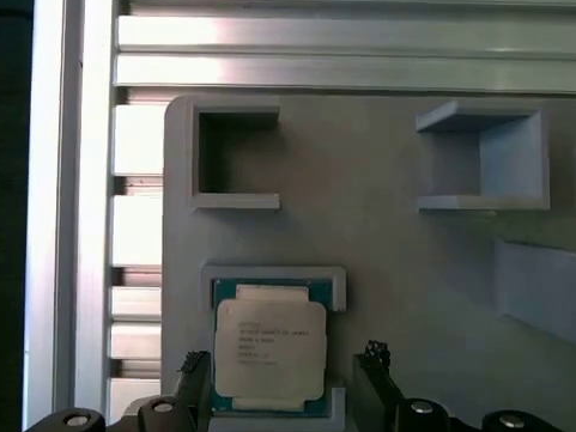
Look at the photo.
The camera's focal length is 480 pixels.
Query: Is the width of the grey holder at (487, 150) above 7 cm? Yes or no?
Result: No.
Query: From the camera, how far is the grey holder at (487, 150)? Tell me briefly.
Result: Depth: 19.5 cm.
